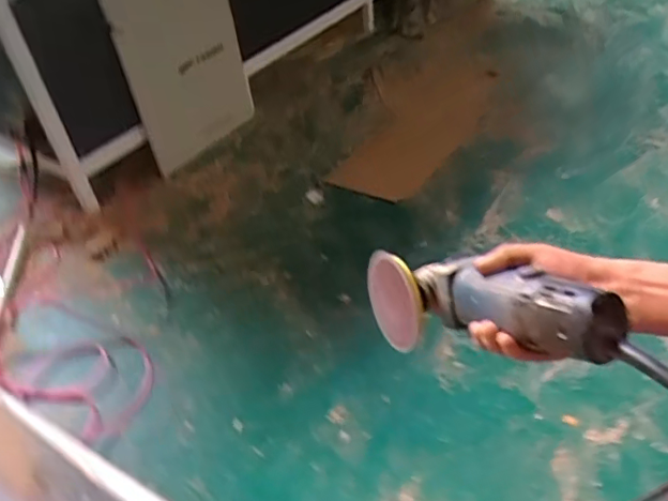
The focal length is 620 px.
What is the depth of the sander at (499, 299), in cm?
56.7
